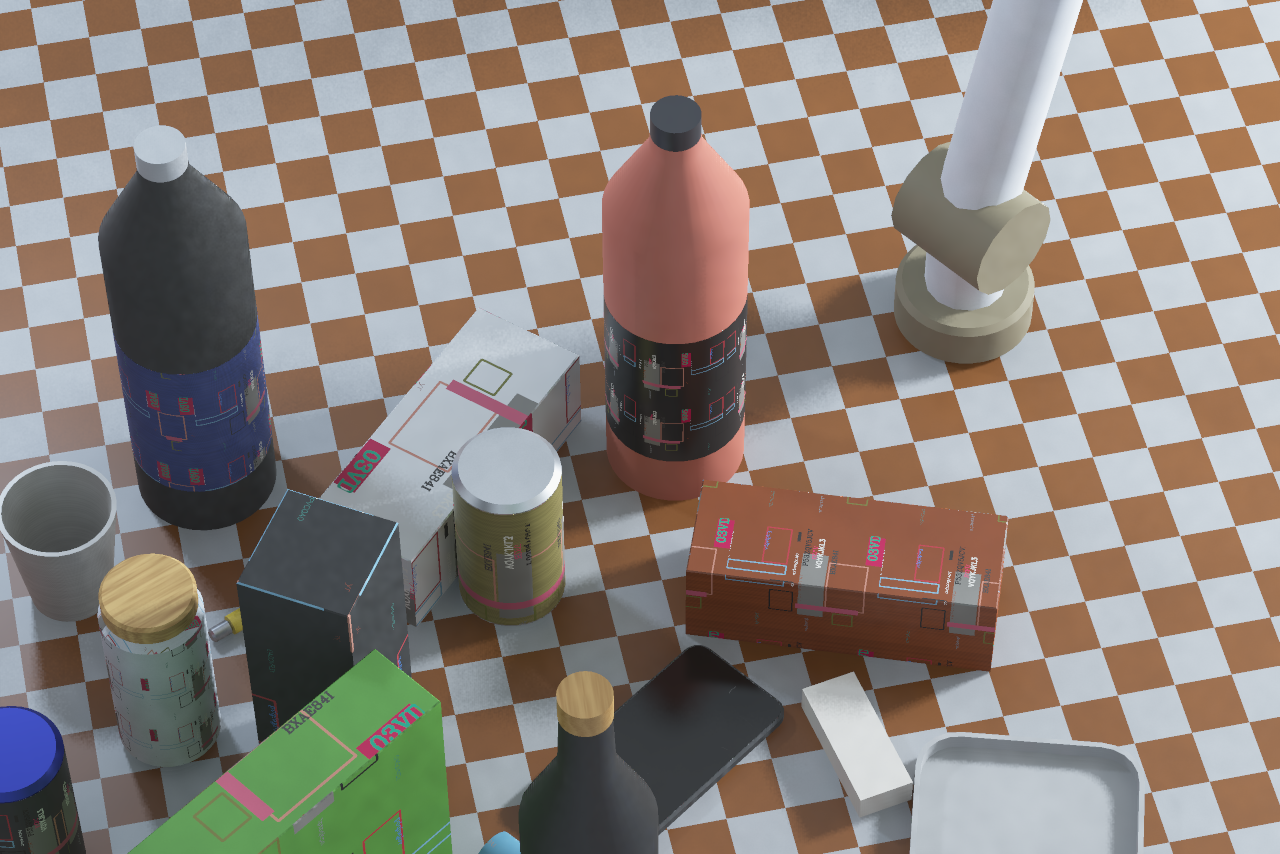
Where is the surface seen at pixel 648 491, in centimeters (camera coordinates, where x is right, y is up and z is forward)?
(0.5, -4.1, 258.8)

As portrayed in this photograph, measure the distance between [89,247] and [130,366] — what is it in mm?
273

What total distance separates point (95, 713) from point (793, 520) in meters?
0.44

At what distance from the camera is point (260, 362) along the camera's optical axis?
2.51 meters

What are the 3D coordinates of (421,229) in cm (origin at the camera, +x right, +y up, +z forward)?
(-14.6, 13.2, 273.3)

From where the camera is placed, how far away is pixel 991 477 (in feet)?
8.53

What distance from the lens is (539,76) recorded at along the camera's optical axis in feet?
9.25

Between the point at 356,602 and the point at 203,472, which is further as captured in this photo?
the point at 203,472

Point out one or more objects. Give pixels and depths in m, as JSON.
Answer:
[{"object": "can", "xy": [509, 526], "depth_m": 2.445}, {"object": "box", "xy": [435, 427], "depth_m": 2.541}]

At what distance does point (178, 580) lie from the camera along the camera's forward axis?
7.797 feet

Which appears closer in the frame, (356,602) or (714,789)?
(356,602)

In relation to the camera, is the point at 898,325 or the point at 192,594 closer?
the point at 192,594

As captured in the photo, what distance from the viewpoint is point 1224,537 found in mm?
2569

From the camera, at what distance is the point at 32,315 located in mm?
2688

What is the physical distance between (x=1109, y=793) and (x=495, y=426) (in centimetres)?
44.0

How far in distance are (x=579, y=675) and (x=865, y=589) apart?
36.6 cm

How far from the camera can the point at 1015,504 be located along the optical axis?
8.486 ft

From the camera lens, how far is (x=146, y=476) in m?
2.56
